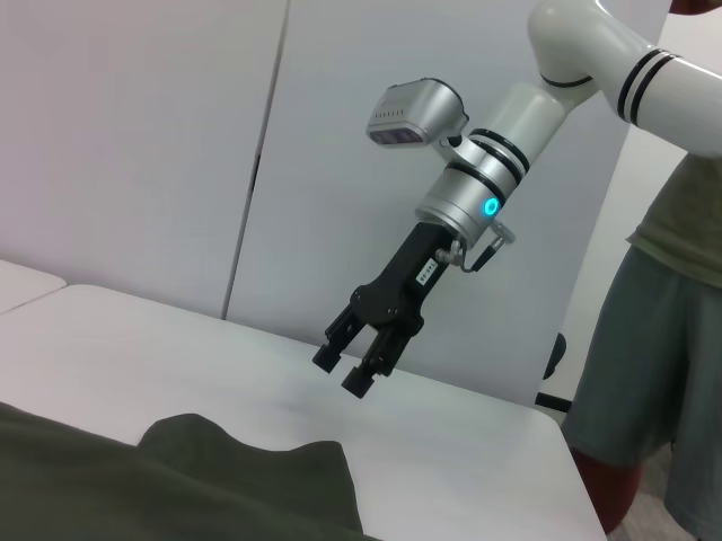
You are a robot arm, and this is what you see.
At what distance from the camera does the surface at x=692, y=114 appear?
19.1in
At what distance from the camera does the surface at x=465, y=433 appear?
26.8in
At what distance from the camera does the surface at x=60, y=523 appear?
16.1in
At what distance from the camera does the surface at x=335, y=189 appear?
31.0in
At what distance from the camera does the surface at x=328, y=28 appear?
29.3in
At what distance from the camera does the surface at x=35, y=104 appear?
31.2in
